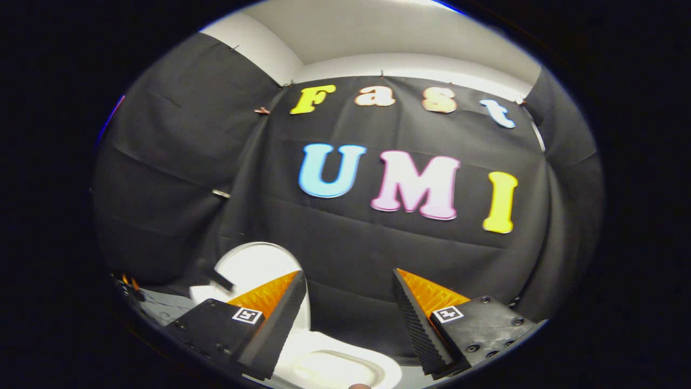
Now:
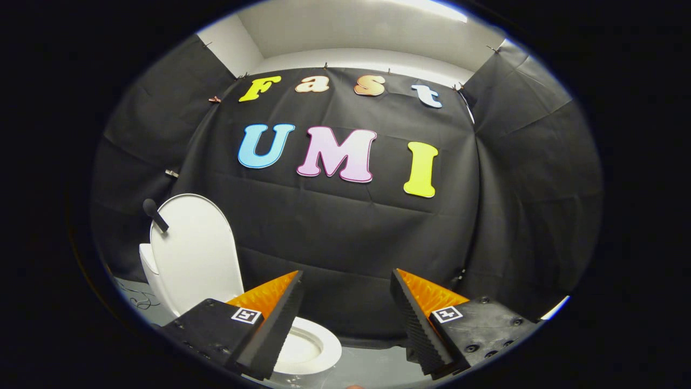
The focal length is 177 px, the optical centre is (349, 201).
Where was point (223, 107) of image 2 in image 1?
[273, 120]
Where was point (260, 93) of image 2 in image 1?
[315, 104]
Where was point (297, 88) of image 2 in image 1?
[357, 101]
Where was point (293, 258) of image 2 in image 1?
[363, 293]
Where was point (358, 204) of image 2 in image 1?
[440, 243]
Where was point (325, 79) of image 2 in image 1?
[387, 90]
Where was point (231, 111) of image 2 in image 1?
[284, 125]
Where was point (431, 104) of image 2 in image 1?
[503, 123]
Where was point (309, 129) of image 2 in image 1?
[382, 154]
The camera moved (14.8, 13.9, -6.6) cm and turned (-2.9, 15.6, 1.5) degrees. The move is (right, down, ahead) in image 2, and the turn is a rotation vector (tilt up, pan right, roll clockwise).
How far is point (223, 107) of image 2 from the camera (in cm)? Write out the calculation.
Same point in image 1: (273, 120)
Lens distortion: too large to triangulate
Depth by eye ≈ 93.4 cm
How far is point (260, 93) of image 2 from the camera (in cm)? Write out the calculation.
Same point in image 1: (315, 104)
Lens distortion: too large to triangulate
Depth by eye ≈ 94.7 cm
